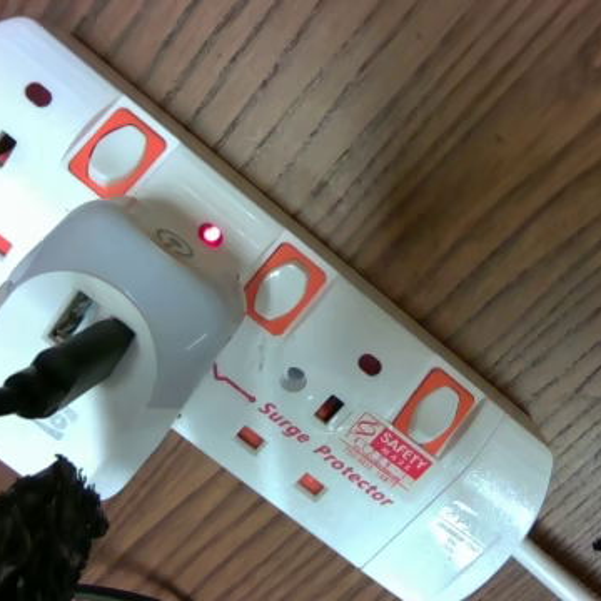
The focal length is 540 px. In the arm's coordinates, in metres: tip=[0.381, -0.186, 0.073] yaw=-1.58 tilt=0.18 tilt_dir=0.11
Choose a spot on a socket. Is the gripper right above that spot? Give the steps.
Socket: pixel (381, 416)
Spot straight below the gripper: (364, 377)
Error right in the image ≈ 0.005 m
Error up in the image ≈ -0.011 m
Image right, in the arm's axes = (cos(yaw), sin(yaw)) = (cos(-1.58), sin(-1.58)) = (-0.009, -1.000)
Image up, in the arm's axes = (-sin(yaw), cos(yaw)) = (1.000, -0.009)
Move = error right × image right + error up × image up = 0.005 × (-0.009, -1.000) + (-0.011) × (1.000, -0.009) = (-0.011, -0.005) m
Goal = tip + move = (0.381, -0.186) + (-0.011, -0.005) = (0.370, -0.191) m
Length of the move = √((-0.011)² + (-0.005)²) = 0.012 m
Lined up (within 0.02 m)? 0.012 < 0.02, so yes
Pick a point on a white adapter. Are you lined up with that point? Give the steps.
White adapter: pixel (174, 287)
Spot straight below the gripper: (364, 377)
Error right in the image ≈ -0.038 m
Error up in the image ≈ 0.032 m
Image right, in the arm's axes = (cos(yaw), sin(yaw)) = (cos(-1.58), sin(-1.58)) = (-0.009, -1.000)
Image up, in the arm's axes = (-sin(yaw), cos(yaw)) = (1.000, -0.009)
Move = error right × image right + error up × image up = -0.038 × (-0.009, -1.000) + 0.032 × (1.000, -0.009) = (0.032, 0.038) m
Goal = tip + move = (0.381, -0.186) + (0.032, 0.038) = (0.413, -0.148) m
Length of the move = √(0.032² + 0.038²) = 0.050 m
Lined up (within 0.02 m)? 0.050 ≥ 0.02, so no
